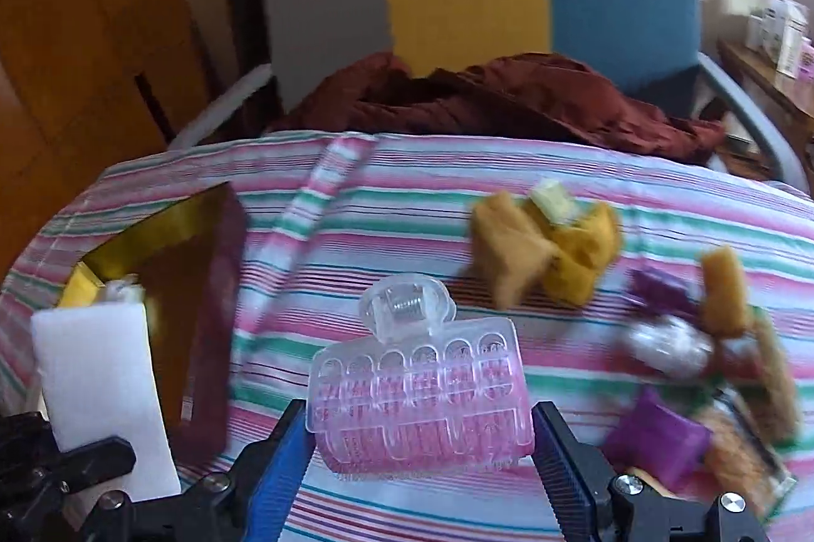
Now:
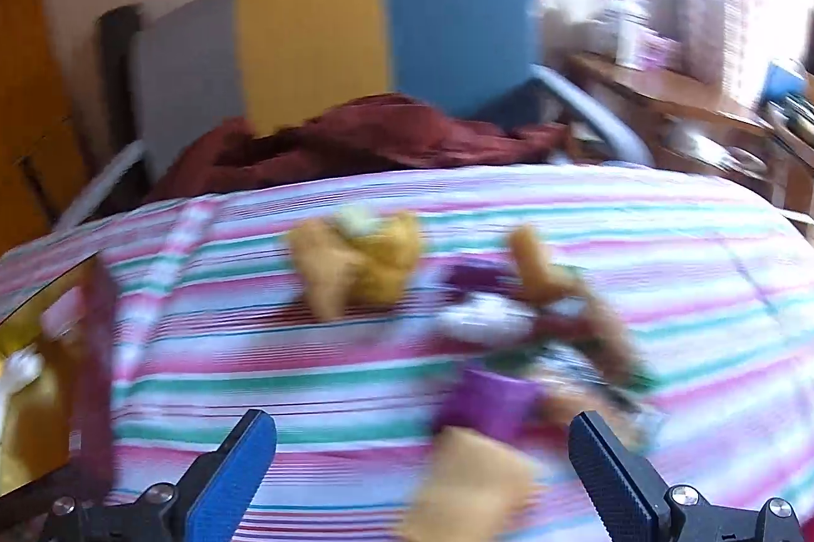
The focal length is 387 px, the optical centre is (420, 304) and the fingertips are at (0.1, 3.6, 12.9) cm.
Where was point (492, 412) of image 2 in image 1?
[662, 451]
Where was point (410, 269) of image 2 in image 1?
[601, 269]
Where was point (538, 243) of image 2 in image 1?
[737, 273]
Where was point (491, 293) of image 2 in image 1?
[677, 317]
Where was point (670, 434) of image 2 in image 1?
[792, 502]
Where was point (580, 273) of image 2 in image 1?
[761, 315]
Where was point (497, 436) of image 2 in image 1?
[659, 477]
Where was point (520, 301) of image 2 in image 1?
[702, 331]
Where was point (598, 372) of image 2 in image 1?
[754, 425]
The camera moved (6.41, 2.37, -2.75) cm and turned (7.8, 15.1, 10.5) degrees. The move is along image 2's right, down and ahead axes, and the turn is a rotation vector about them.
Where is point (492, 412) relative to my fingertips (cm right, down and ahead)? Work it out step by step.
In image 1: (662, 451)
Lens distortion: too large to triangulate
Estimated depth ≈ 22.4 cm
Right of the camera ≈ 4.3 cm
Down from the camera ≈ 6.5 cm
From the fingertips = (right, down, depth) - fingertips = (4.3, 6.5, 22.4) - (0.1, 3.6, 12.9) = (4.2, 2.9, 9.5) cm
Between the fingers? no
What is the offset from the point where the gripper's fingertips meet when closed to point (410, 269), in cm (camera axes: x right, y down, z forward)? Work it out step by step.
In image 1: (601, 269)
Lens distortion: too large to triangulate
Estimated depth ≈ 31.0 cm
Right of the camera = (x - centre x) · depth / focal length = (410 - 420) · 31.0 / 387 = -0.8 cm
Down from the camera = (y - centre y) · depth / focal length = (269 - 304) · 31.0 / 387 = -2.8 cm
From the fingertips = (right, down, depth) - fingertips = (-0.8, -2.8, 31.0) - (0.1, 3.6, 12.9) = (-0.9, -6.4, 18.1) cm
Between the fingers? no
